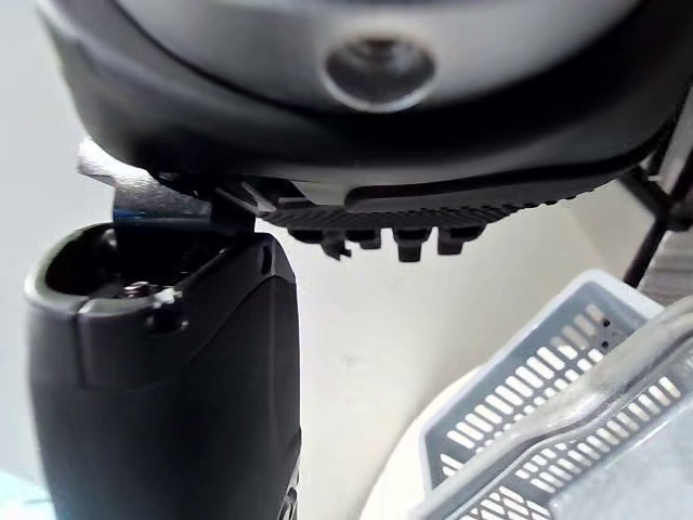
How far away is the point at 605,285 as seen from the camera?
10.72 inches

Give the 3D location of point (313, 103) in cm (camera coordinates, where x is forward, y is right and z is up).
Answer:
(4.8, -0.6, 2.4)

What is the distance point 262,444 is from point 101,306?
4.8 centimetres

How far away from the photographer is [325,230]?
86 millimetres

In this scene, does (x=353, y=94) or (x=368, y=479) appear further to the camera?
(x=368, y=479)

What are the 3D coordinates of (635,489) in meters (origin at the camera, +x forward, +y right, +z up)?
(0.307, 0.274, -0.217)

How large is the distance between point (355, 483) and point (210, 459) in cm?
69.4

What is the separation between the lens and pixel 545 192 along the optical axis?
0.214 feet

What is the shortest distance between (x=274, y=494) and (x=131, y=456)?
0.150 ft

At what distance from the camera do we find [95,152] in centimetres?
6.6

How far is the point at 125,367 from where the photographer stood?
4.8cm

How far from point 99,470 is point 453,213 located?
0.082 metres

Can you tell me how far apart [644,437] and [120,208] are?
1.535 ft

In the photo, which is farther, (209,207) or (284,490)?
(284,490)

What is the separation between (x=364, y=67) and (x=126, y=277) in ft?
0.194

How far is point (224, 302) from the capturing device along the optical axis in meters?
0.061

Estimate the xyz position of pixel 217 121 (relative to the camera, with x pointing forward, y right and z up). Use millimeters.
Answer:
(49, -21, 22)

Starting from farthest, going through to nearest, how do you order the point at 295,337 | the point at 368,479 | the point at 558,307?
the point at 368,479 > the point at 558,307 > the point at 295,337

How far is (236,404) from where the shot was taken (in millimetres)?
66

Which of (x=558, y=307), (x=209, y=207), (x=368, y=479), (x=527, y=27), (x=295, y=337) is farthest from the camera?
(x=368, y=479)

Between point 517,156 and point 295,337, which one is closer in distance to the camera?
point 517,156

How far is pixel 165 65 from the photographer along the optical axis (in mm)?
45

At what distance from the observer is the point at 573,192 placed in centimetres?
6.5
